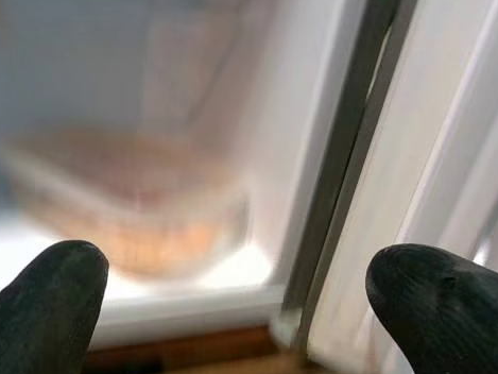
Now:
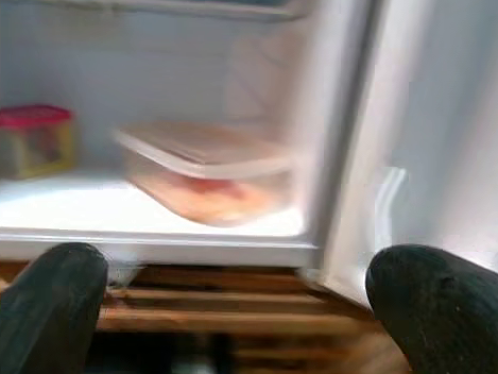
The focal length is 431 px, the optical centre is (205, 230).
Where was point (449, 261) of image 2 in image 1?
on the gripper
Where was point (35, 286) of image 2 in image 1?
on the gripper
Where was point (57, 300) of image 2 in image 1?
on the gripper
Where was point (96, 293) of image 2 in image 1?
on the gripper
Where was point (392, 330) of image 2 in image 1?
on the gripper
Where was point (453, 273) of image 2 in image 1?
on the gripper
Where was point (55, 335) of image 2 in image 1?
on the gripper
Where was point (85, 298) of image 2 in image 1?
on the gripper
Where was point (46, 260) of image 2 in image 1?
on the gripper
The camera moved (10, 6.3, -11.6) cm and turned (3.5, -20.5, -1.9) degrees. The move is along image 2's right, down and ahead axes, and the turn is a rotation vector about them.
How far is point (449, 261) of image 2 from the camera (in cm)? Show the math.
Match in image 1: it moves with the camera, so can't triangulate
Estimated depth ≈ 7.9 cm
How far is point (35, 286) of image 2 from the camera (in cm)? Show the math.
Match in image 1: it moves with the camera, so can't triangulate
Estimated depth ≈ 7.3 cm
